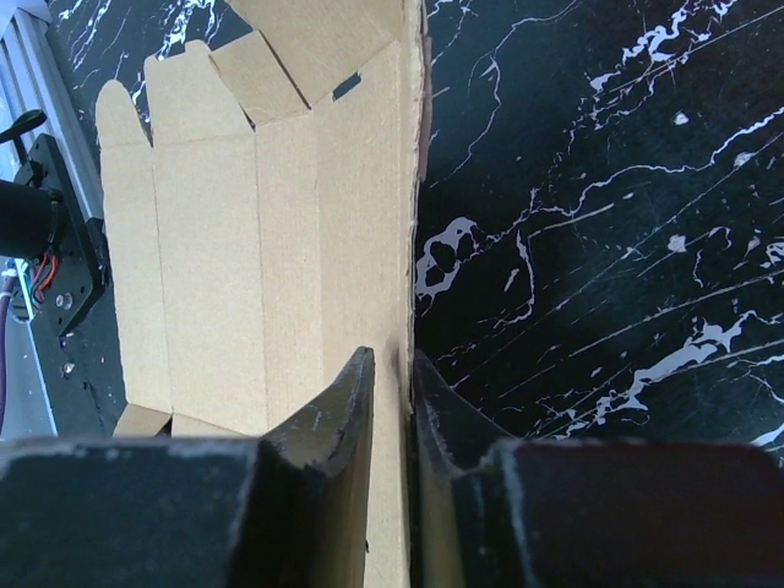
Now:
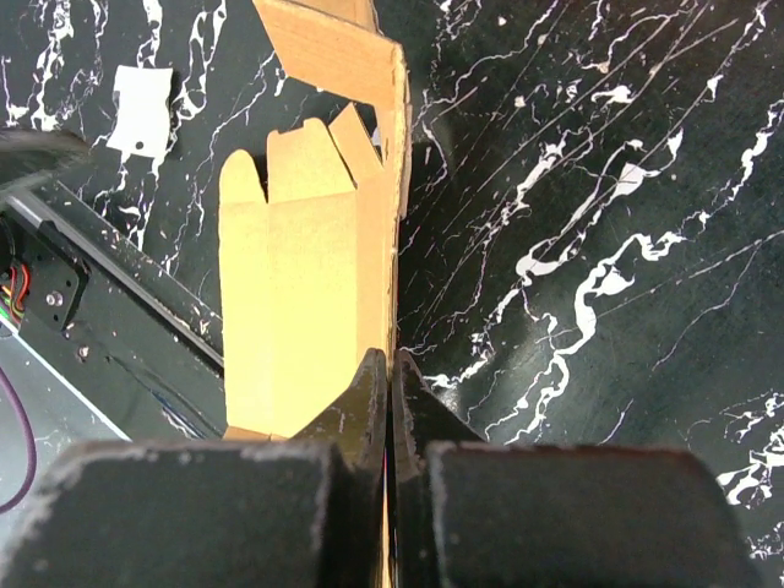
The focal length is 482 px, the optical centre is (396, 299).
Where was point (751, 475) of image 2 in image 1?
out of view
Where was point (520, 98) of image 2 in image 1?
[679, 238]
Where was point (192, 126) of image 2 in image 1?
hidden
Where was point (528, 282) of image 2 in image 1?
hidden
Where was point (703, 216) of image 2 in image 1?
out of view
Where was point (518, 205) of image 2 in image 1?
[629, 401]
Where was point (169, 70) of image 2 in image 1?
hidden
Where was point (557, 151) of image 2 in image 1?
[723, 339]
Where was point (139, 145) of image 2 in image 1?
hidden
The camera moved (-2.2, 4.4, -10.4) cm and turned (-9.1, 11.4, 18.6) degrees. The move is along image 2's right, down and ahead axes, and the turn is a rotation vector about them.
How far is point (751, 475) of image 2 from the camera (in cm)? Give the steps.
Match in image 1: out of view, so can't triangulate
Estimated depth ≈ 28.5 cm
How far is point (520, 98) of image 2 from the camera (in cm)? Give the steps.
Match in image 1: (679, 238)
Lens distortion: small
With the camera's turn undone = (679, 238) rotated by (9.1, -11.4, -18.6) degrees = (529, 98)
Parallax in x = 529 - 520 = 9 px, too small to triangulate
Estimated depth ≈ 29.1 cm
